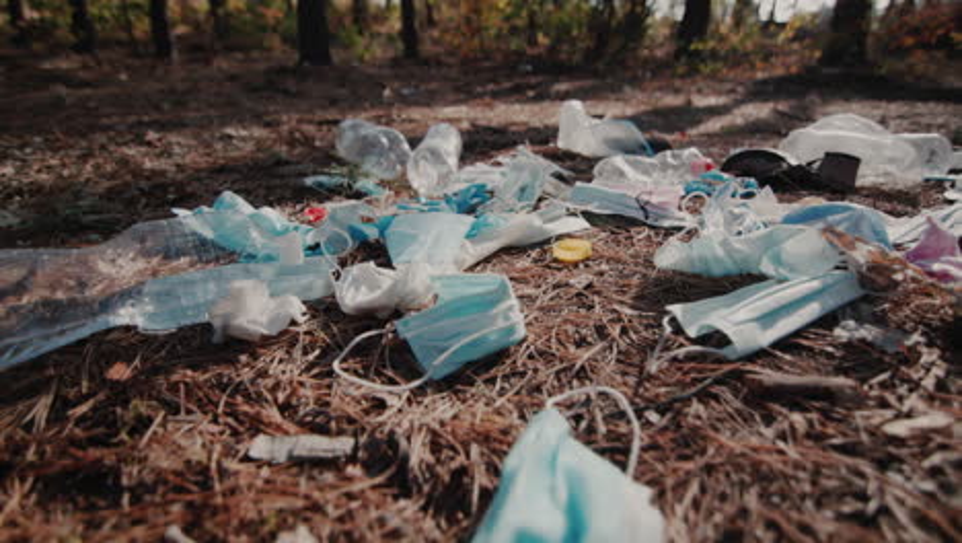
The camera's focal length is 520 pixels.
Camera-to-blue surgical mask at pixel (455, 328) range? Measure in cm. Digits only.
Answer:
42.1
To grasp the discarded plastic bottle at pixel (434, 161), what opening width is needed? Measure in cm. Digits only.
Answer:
7.6
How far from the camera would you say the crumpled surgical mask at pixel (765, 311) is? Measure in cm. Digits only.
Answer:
41.7
